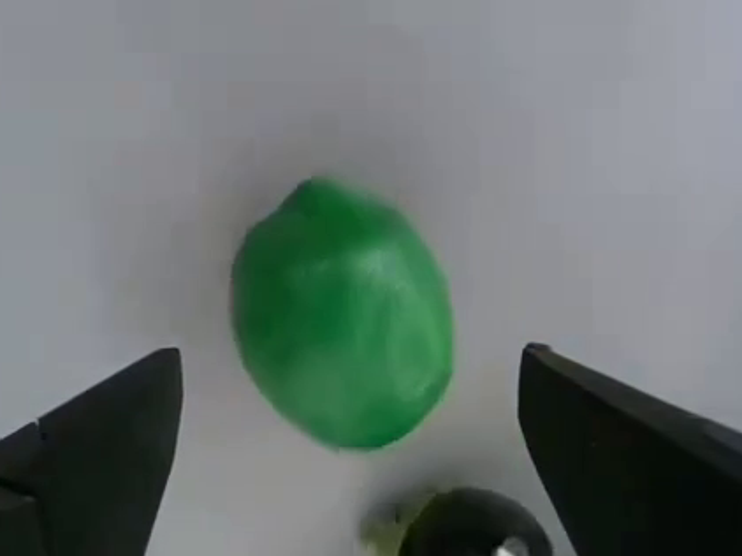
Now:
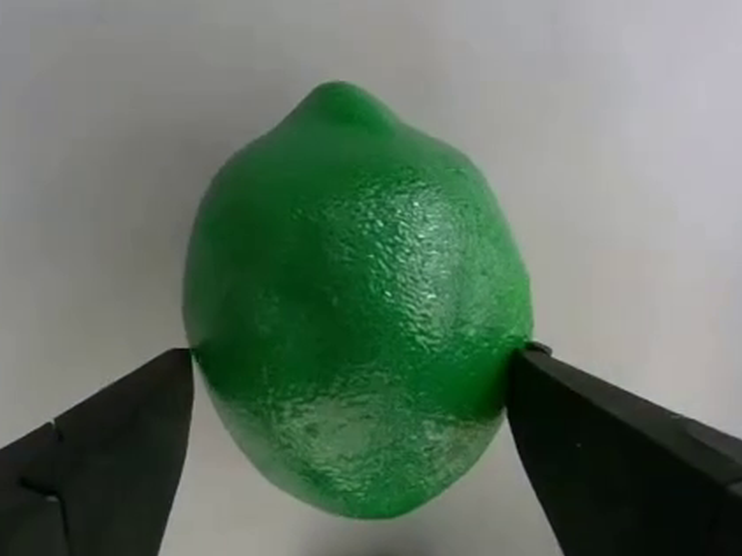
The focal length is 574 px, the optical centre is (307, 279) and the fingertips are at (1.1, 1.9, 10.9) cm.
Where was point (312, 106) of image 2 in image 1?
[294, 202]
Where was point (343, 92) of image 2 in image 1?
[315, 191]
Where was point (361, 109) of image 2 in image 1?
[325, 203]
